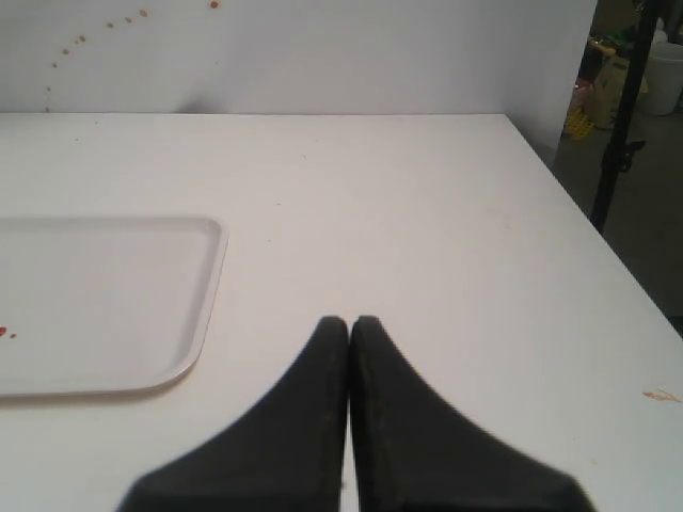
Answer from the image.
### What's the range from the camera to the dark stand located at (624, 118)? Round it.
30 in

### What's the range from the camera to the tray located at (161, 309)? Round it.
15 in

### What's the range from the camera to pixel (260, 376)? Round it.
13 in

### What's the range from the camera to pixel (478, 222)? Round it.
20 in

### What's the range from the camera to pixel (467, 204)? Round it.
21 in

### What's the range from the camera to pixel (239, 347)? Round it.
14 in

